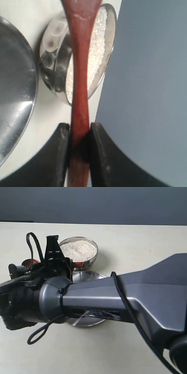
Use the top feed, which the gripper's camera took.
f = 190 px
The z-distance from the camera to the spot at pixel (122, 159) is 7.9 cm.
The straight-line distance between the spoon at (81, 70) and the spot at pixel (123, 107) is 84.0 cm.
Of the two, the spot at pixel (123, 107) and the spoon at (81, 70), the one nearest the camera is the spoon at (81, 70).
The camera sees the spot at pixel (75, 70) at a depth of 10.2 cm.
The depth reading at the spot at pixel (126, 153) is 104.7 cm.
